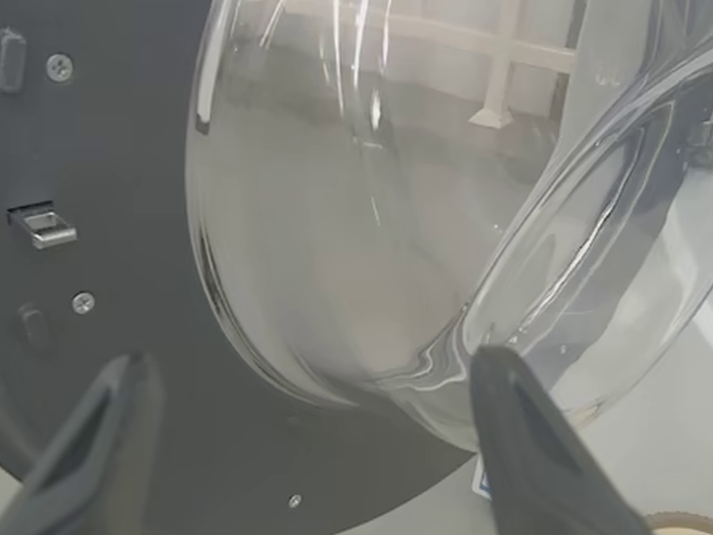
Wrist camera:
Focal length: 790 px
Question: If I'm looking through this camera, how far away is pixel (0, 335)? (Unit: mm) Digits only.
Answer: 223

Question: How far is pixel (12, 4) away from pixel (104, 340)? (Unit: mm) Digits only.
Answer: 109

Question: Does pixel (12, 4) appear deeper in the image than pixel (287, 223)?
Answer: no

